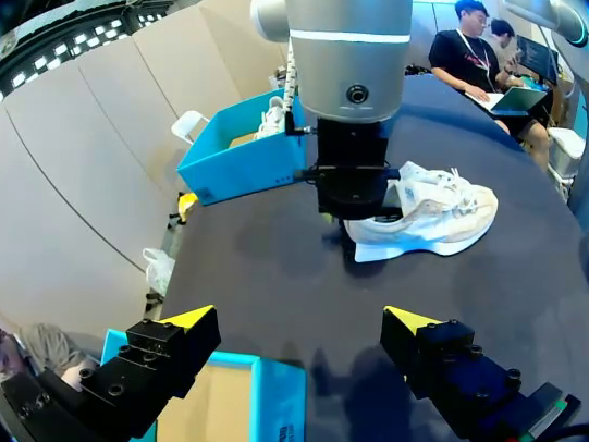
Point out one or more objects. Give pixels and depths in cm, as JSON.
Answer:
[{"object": "shoe", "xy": [434, 212], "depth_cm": 27.3}]

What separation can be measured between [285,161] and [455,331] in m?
0.484

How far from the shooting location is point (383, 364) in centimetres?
25.2

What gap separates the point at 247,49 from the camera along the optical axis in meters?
1.975

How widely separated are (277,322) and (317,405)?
5.89 inches

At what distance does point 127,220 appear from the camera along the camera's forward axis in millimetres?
1410

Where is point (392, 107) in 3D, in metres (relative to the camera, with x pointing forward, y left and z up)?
(0.161, -0.080, 0.094)

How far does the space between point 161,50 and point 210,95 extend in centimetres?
84.4

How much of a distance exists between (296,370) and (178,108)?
8.699 ft

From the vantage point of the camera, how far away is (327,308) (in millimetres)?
335

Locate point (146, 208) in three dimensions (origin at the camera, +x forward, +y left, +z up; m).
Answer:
(1.649, 1.246, 0.108)

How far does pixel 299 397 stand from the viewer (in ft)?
0.778

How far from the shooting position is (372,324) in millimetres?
294

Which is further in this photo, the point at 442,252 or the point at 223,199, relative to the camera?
the point at 223,199

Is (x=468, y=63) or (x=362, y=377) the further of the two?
(x=468, y=63)

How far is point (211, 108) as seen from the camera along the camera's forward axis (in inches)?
92.36

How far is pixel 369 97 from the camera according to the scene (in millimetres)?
148

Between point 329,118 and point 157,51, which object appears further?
point 157,51
